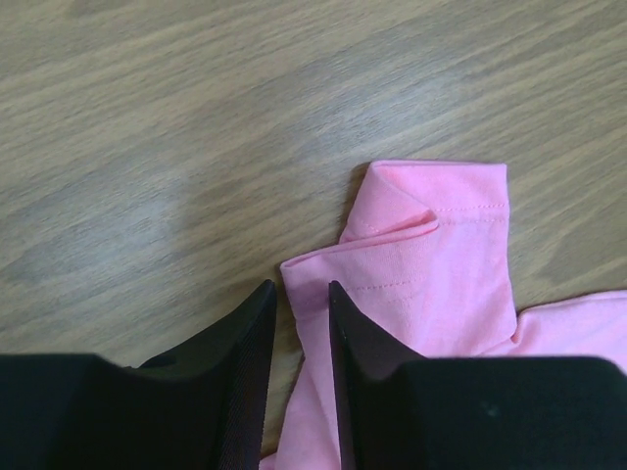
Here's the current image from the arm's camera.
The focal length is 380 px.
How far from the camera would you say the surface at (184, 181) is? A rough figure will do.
14 centimeters.
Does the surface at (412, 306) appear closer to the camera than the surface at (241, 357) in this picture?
Nope.
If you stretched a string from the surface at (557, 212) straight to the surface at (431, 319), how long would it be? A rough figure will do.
8 centimeters.
